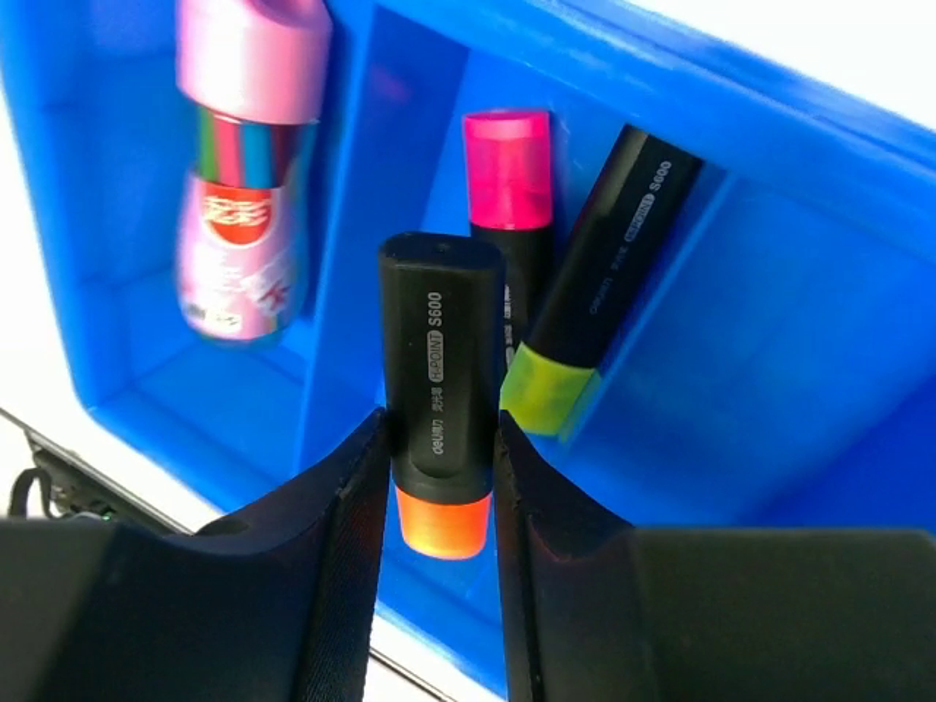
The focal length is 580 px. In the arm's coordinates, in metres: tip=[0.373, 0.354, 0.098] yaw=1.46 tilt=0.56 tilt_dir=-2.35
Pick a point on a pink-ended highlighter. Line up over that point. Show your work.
Pink-ended highlighter: pixel (508, 164)
Spot straight below the gripper: (444, 423)
Gap right in the image ≈ -0.008 m (as if seen from straight overhead; perspective puts the point's pixel right of the landing spot)
Gap up in the image ≈ 0.053 m
Image right, in the arm's axes = (cos(yaw), sin(yaw)) = (cos(1.46), sin(1.46)) = (0.111, 0.994)
Image up, in the arm's axes = (-sin(yaw), cos(yaw)) = (-0.994, 0.111)
Move = gap right × image right + gap up × image up = -0.008 × (0.111, 0.994) + 0.053 × (-0.994, 0.111) = (-0.054, -0.002) m
Goal = tip + move = (0.373, 0.354) + (-0.054, -0.002) = (0.319, 0.352) m
Length of the move = √((-0.054)² + (-0.002)²) = 0.054 m
Lined up before moving (within 0.02 m)? 0.054 ≥ 0.02, so no
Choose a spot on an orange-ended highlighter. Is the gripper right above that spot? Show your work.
Orange-ended highlighter: pixel (440, 278)
Spot straight below the gripper: (444, 423)
Gap right in the image ≈ 0.009 m
Gap up in the image ≈ 0.048 m
Image right, in the arm's axes = (cos(yaw), sin(yaw)) = (cos(1.46), sin(1.46)) = (0.111, 0.994)
Image up, in the arm's axes = (-sin(yaw), cos(yaw)) = (-0.994, 0.111)
Move = gap right × image right + gap up × image up = 0.009 × (0.111, 0.994) + 0.048 × (-0.994, 0.111) = (-0.047, 0.014) m
Goal = tip + move = (0.373, 0.354) + (-0.047, 0.014) = (0.326, 0.368) m
Length of the move = √((-0.047)² + 0.014²) = 0.049 m
Lined up (within 0.02 m)? 0.049 ≥ 0.02, so no
